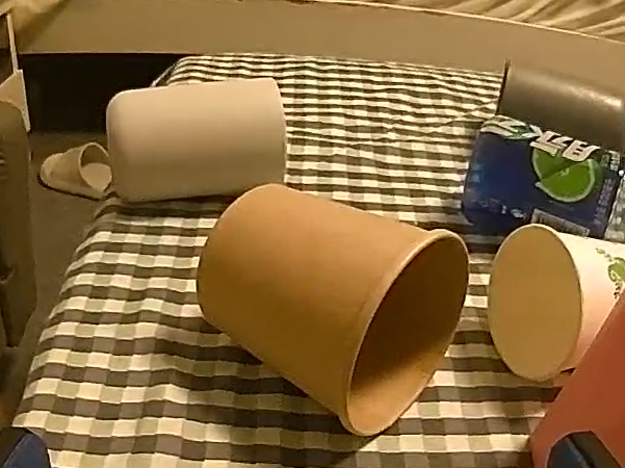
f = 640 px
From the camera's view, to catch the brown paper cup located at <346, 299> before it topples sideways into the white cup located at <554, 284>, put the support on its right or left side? right
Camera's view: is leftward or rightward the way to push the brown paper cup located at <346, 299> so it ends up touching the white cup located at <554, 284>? rightward
